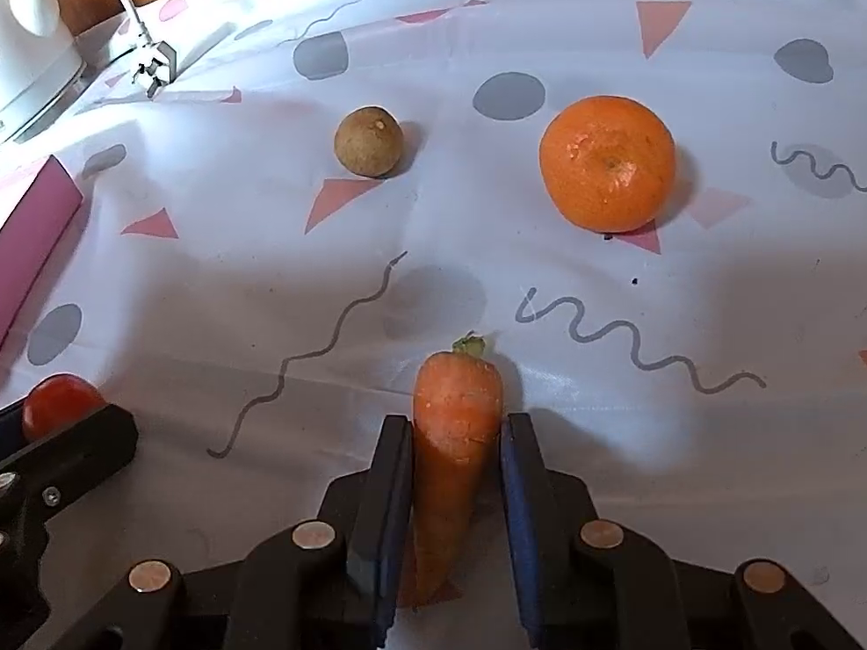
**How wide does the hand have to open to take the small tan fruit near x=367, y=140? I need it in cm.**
2.5

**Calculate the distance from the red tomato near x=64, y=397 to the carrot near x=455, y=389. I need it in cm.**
11.3

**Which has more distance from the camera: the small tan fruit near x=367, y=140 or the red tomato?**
small tan fruit

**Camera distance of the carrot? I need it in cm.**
11.7

